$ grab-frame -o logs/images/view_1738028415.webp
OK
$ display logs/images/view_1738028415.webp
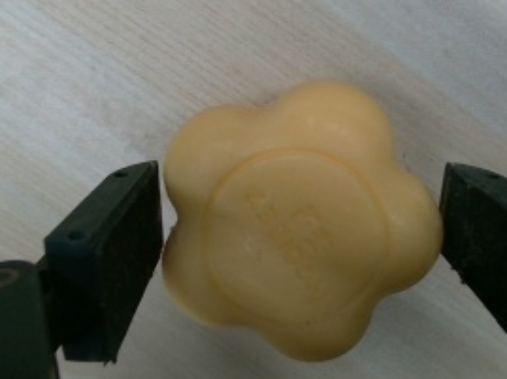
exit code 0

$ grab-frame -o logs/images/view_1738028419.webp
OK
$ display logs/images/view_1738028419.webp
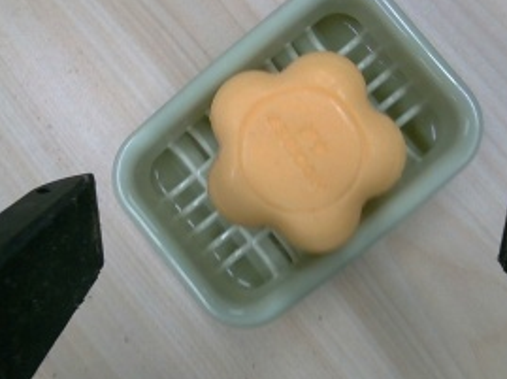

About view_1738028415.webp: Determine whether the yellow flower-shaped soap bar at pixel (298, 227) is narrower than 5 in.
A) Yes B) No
A) Yes
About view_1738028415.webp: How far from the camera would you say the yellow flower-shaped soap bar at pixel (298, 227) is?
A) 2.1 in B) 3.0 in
B) 3.0 in
